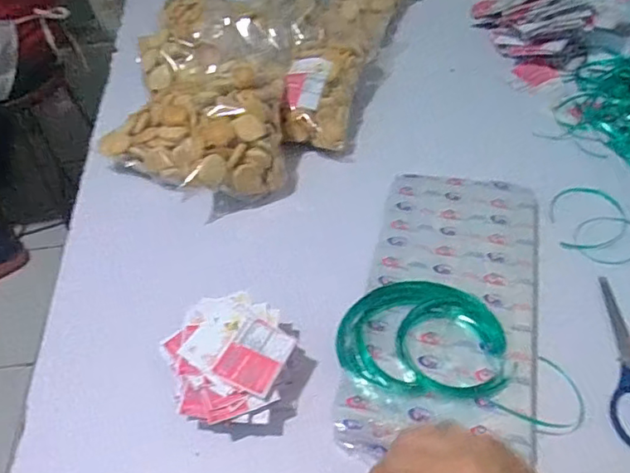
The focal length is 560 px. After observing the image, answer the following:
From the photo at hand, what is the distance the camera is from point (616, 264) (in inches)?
22.06

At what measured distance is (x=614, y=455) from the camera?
0.44 m

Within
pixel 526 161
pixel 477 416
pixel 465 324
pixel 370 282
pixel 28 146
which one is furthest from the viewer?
pixel 28 146

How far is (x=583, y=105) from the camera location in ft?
2.44

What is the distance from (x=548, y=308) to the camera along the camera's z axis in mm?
522

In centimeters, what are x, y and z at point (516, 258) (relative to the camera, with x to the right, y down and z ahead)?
(20.0, 2.2, 55.5)

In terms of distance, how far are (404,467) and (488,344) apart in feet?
0.60

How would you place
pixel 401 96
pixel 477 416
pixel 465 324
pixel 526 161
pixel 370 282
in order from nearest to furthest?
1. pixel 477 416
2. pixel 465 324
3. pixel 370 282
4. pixel 526 161
5. pixel 401 96

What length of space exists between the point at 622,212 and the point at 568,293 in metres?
0.14

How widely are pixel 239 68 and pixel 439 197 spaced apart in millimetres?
286

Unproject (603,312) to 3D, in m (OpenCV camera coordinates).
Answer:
(0.269, 0.071, 0.524)

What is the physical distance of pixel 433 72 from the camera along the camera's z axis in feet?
2.76

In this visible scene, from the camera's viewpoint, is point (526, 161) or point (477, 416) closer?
point (477, 416)

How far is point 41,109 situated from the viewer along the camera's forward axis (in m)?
1.42

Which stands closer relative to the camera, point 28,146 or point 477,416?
point 477,416

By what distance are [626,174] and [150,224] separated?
0.56 m

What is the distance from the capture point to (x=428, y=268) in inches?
21.78

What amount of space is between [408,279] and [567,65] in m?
0.47

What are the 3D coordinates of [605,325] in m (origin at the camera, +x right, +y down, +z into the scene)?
(0.266, 0.082, 0.513)

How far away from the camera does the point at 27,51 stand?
1310 mm

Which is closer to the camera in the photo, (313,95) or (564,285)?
(564,285)

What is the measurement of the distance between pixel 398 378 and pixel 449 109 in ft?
1.46

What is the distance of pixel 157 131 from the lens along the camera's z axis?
0.68 metres
